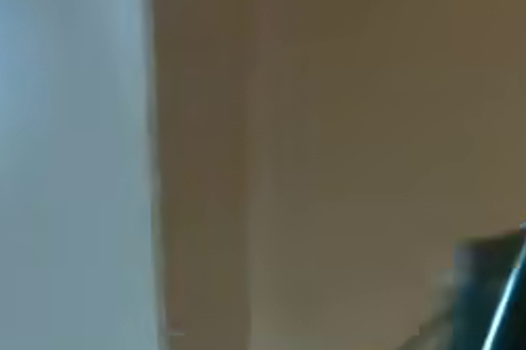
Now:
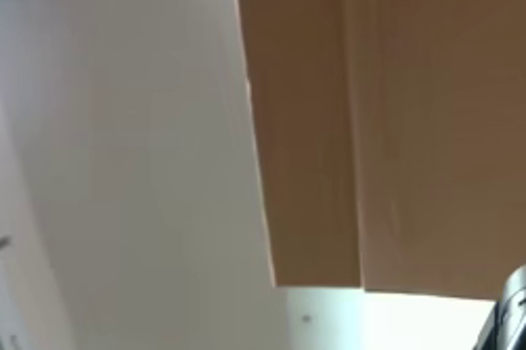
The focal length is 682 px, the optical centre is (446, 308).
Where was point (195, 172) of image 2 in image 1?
[101, 251]
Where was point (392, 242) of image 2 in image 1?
[284, 339]
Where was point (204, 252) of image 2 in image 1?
[101, 332]
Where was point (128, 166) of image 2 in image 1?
[29, 239]
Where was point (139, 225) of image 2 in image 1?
[33, 300]
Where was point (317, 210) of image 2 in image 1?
[210, 303]
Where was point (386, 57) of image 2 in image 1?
[289, 163]
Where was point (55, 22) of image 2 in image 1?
out of view
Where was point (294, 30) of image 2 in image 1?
[201, 129]
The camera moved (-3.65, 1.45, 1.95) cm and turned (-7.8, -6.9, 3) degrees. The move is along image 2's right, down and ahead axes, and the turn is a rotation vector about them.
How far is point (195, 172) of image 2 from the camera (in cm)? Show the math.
In image 1: (101, 251)
Lens distortion: small
Corrected for the turn = (101, 251) rotated by (7.8, 6.9, -3) degrees = (189, 177)
Shift in x = 189 − 195 = -6 px, too small to triangulate
Depth by eye ≈ 238.2 cm
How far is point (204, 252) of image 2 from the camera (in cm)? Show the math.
In image 1: (101, 332)
Lens distortion: small
Corrected for the turn = (101, 332) rotated by (7.8, 6.9, -3) degrees = (197, 255)
Shift in x = 197 − 204 = -7 px, too small to triangulate
Depth by eye ≈ 246.6 cm
